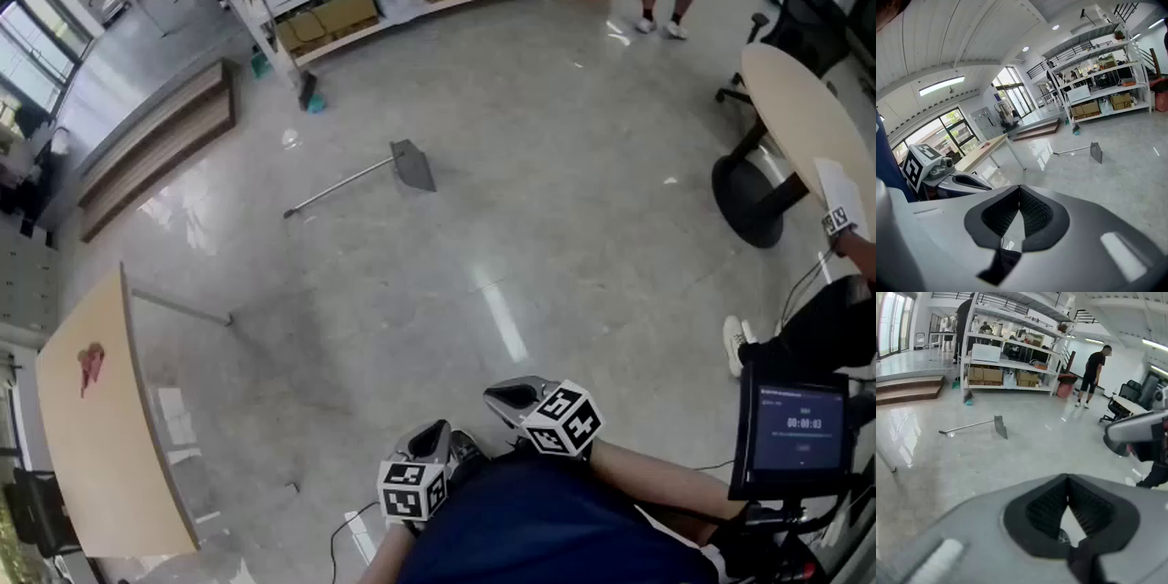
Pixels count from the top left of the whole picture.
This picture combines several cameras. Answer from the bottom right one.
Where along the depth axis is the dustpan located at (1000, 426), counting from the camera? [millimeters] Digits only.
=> 1329
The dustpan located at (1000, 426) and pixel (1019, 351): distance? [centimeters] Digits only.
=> 368.6
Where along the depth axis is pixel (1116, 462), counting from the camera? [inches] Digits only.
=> 47.2
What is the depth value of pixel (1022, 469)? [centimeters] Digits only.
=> 107.9
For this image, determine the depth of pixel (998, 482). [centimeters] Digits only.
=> 97.1
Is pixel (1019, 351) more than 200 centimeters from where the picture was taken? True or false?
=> True
